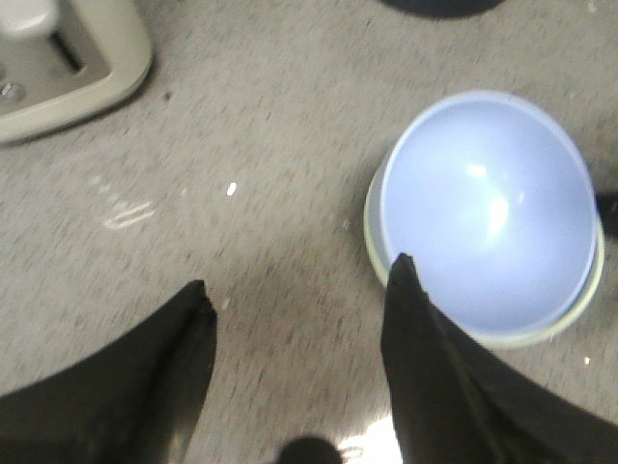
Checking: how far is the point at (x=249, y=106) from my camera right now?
354mm.

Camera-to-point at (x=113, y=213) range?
320mm.

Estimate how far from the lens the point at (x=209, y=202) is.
326mm.

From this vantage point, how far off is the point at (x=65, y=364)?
286mm.

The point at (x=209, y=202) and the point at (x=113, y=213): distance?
63mm.

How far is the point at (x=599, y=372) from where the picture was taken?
299mm.

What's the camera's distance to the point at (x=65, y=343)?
290mm.

